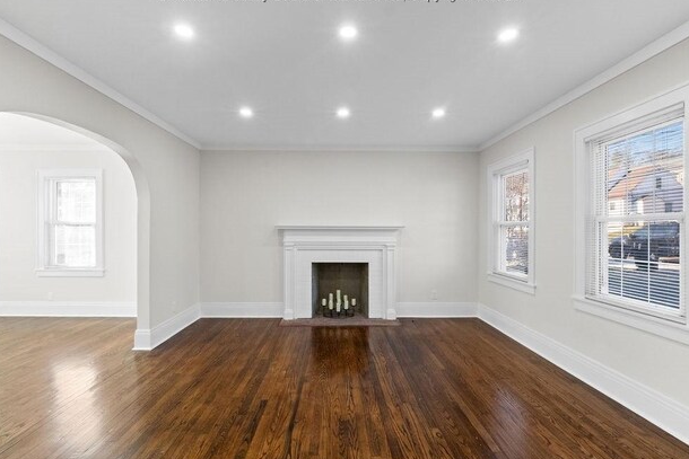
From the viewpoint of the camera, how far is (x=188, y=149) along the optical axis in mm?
4924

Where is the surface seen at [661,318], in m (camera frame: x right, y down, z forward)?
(2.23, 0.63, 2.50)

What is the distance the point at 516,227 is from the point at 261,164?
3784 mm

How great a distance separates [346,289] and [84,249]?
421cm

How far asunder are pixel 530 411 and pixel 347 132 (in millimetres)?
3589

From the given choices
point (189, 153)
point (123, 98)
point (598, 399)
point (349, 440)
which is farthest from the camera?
point (189, 153)

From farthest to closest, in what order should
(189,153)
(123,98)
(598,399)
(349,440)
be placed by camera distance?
(189,153)
(123,98)
(598,399)
(349,440)

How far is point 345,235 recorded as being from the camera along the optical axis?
17.4 ft

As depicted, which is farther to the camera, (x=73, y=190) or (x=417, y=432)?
(x=73, y=190)

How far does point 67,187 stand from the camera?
5383mm

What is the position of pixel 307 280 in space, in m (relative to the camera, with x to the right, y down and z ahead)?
(-0.57, 0.78, 5.31)

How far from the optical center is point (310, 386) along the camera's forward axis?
9.84 feet

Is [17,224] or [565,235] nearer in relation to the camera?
[565,235]

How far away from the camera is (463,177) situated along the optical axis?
550cm

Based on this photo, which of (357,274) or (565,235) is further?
(357,274)

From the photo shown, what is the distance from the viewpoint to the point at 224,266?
536cm

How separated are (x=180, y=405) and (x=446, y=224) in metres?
4.29

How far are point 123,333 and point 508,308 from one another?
16.5 feet

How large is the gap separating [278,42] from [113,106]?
2.04 m

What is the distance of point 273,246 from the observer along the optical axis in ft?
17.7

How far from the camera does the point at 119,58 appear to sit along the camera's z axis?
8.55 ft

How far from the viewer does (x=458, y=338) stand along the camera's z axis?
14.4ft

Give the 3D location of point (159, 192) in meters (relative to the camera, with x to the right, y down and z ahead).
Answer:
(-2.22, -0.45, 4.12)
